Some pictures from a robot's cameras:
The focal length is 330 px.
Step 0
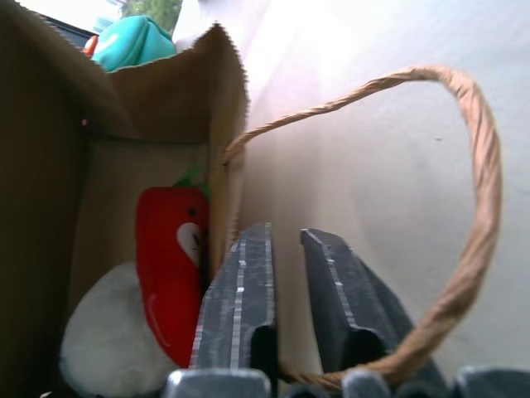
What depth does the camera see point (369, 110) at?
13 centimetres.
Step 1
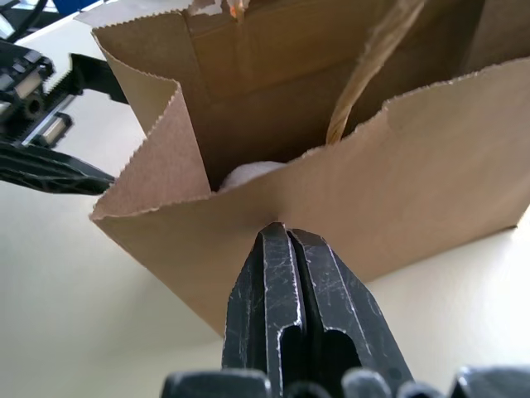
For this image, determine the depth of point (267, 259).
7 centimetres.
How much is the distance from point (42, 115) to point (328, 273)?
17 centimetres.
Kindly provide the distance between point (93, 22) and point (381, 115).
60 centimetres.
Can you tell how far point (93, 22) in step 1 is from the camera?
53 centimetres.
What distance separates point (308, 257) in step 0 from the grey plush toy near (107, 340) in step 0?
12 centimetres.
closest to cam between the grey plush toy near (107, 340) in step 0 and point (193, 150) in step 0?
The grey plush toy near (107, 340) in step 0.
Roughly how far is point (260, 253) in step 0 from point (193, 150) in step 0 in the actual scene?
17 centimetres.
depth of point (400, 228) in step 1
14 centimetres.
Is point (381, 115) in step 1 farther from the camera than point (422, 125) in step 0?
No.
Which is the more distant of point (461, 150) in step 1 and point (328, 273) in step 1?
Point (461, 150) in step 1.
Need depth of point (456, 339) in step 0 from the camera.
9 centimetres.
